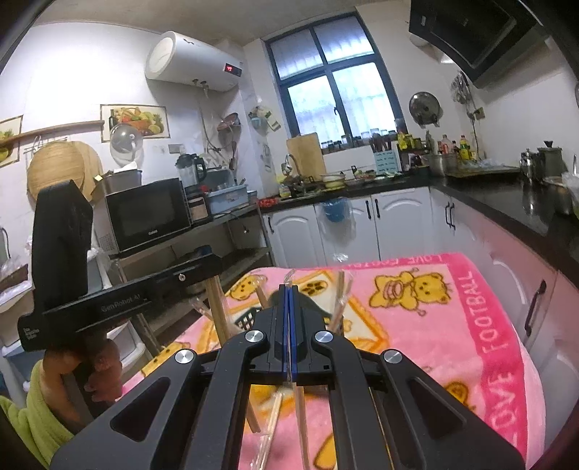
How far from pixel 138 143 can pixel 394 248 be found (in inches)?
73.10

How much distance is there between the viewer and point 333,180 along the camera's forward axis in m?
1.78

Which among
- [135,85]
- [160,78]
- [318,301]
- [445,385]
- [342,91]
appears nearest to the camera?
[445,385]

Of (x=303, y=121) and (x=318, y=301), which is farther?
(x=303, y=121)

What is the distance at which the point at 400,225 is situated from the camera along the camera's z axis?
135.2 centimetres

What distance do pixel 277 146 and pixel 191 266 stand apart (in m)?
2.16

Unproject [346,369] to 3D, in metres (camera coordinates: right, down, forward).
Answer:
(0.019, 0.044, 0.062)

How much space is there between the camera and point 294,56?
6.064ft

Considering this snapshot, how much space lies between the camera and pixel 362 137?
1.82 metres

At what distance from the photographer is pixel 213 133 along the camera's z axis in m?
1.80

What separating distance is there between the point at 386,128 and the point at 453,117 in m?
0.67

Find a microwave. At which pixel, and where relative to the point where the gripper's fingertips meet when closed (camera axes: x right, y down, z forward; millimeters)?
(148, 213), offset (-631, -143, 736)

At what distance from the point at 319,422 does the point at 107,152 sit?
156.8cm

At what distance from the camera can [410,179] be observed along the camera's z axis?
4.151 feet

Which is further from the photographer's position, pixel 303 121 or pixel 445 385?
pixel 303 121

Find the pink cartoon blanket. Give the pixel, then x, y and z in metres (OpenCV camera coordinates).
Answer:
(452, 318), at (0.337, 0.166, 0.337)

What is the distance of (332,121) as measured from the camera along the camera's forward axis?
194.5 cm

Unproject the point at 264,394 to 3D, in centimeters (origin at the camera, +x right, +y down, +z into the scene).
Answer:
(-3.9, 26.8, 30.8)

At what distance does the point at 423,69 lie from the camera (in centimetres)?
127.3
